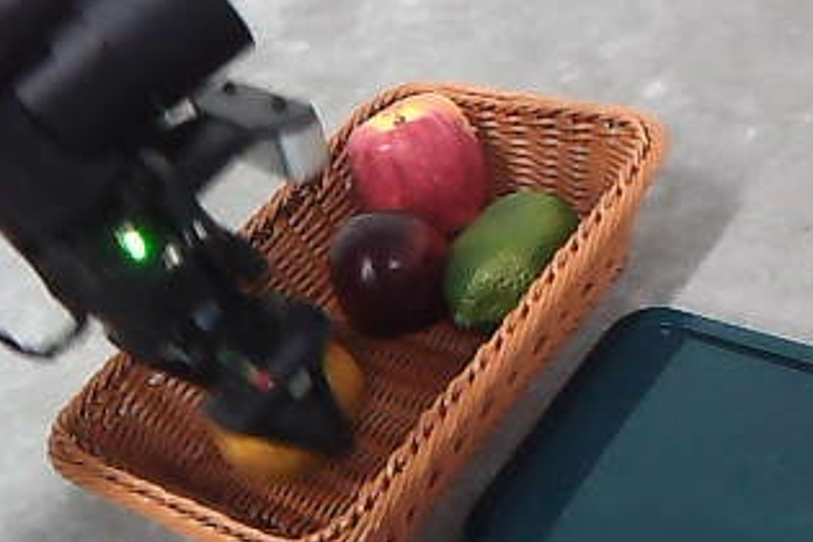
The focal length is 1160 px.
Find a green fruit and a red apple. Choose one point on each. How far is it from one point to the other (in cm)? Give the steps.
Green fruit: pixel (509, 254), depth ≈ 53.4 cm
Red apple: pixel (419, 158), depth ≈ 58.1 cm
Difference across the image ≈ 7.2 cm
Depth difference = 58.1 - 53.4 = 4.7 cm
Straight-line distance = √(difference across the image² + depth difference²) = √(7.2² + 4.7²) = 8.6 cm
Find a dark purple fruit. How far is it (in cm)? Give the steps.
Pixel: (385, 267)
Edges: (388, 215), (388, 336)
Size in pixels = 336 - 215 = 121 px
True size ≈ 5.9 cm
Distance from the camera = focal length × true size / size in pixels = 1160 × 5.9 / 121 = 56.6 cm
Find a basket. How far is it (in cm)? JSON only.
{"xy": [569, 135], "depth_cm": 58.9}
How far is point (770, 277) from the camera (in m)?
0.562
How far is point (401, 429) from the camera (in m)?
0.549
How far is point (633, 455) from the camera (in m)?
0.508
